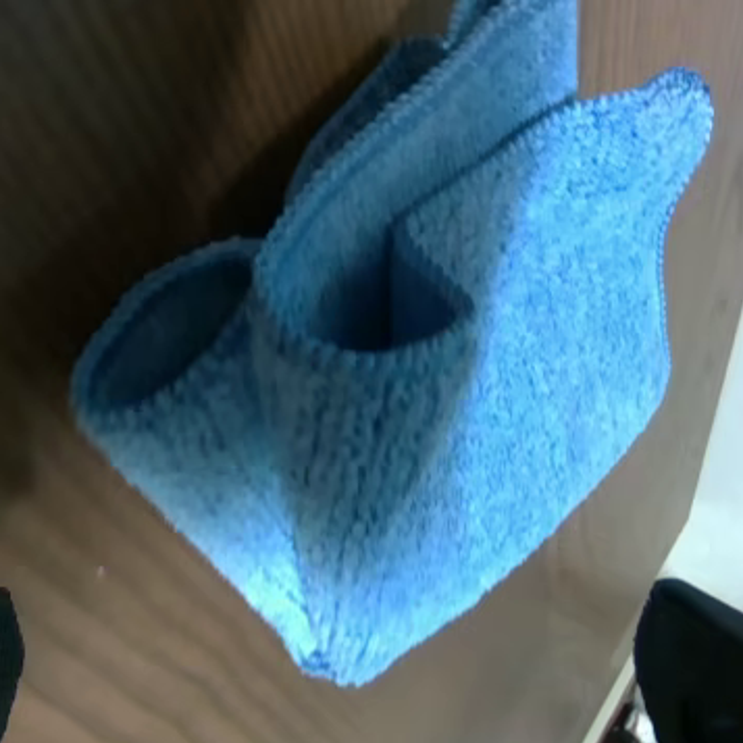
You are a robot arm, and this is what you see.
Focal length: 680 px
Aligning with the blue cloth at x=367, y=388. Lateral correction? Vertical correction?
0.8 centimeters right, 2.8 centimeters up
